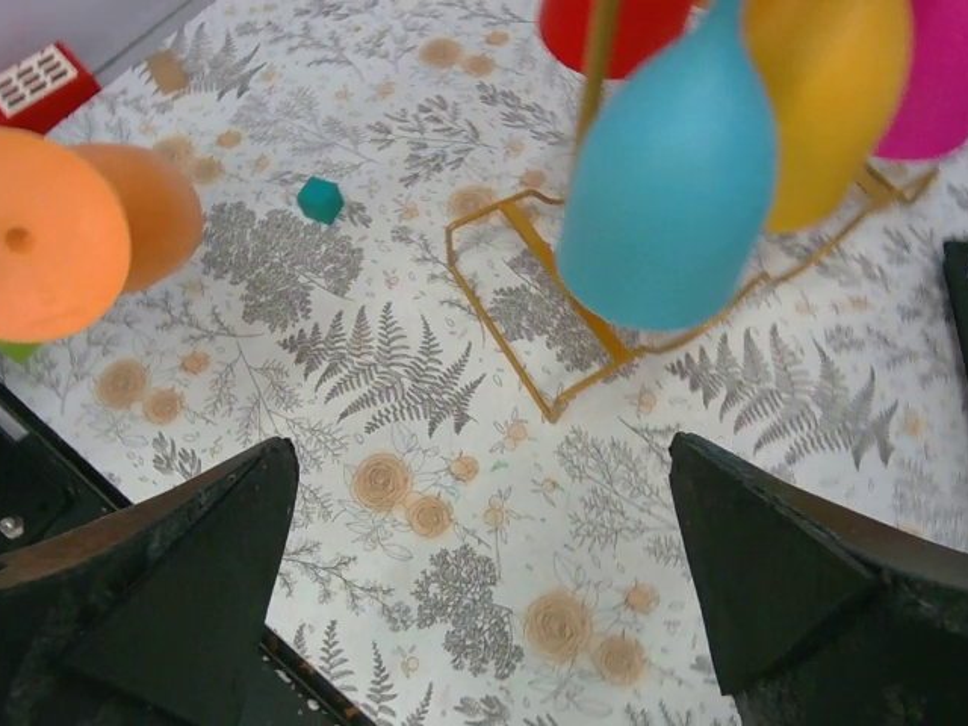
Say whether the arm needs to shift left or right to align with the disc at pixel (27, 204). left
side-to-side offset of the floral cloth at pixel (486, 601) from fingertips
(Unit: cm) right by 0.1
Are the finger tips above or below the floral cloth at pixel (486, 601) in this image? above
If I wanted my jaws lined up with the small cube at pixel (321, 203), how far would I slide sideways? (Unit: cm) left by 12.9
